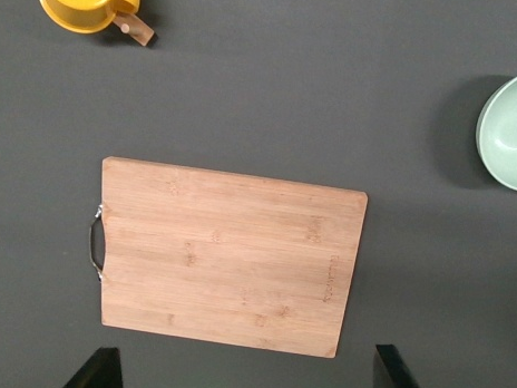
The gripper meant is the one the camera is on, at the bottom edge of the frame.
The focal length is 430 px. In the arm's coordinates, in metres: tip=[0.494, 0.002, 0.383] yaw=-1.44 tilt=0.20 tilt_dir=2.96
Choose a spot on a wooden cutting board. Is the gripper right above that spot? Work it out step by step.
Wooden cutting board: pixel (220, 256)
Spot straight below the gripper: (286, 175)
Offset right in the picture ≈ -0.088 m
Offset up in the picture ≈ -0.106 m
Picture right, in the arm's axes = (cos(yaw), sin(yaw)) = (cos(-1.44), sin(-1.44)) = (0.130, -0.991)
Picture up, in the arm's axes = (-sin(yaw), cos(yaw)) = (0.991, 0.130)
Move = offset right × picture right + offset up × picture up = -0.088 × (0.130, -0.991) + (-0.106) × (0.991, 0.130) = (-0.116, 0.073) m
Target = tip + move = (0.494, 0.002) + (-0.116, 0.073) = (0.378, 0.075) m
Length of the move = √((-0.116)² + 0.073²) = 0.137 m
Lined up (within 0.02 m)? 0.137 ≥ 0.02, so no
